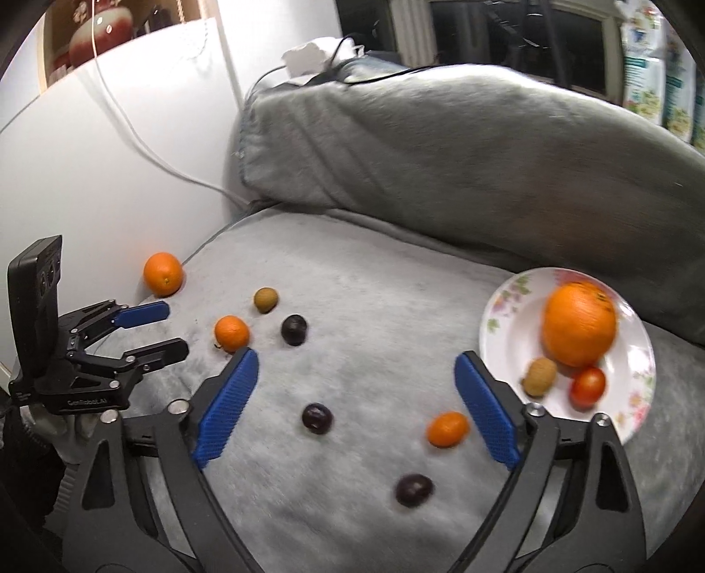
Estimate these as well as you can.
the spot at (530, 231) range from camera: 216 mm.
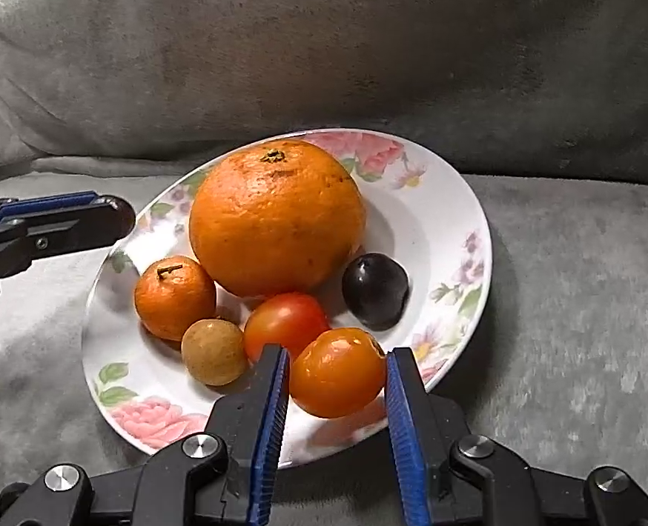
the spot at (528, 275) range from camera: 180 mm.
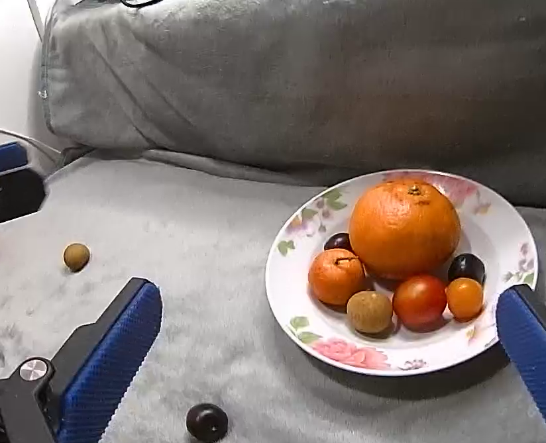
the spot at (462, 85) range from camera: 251 mm.
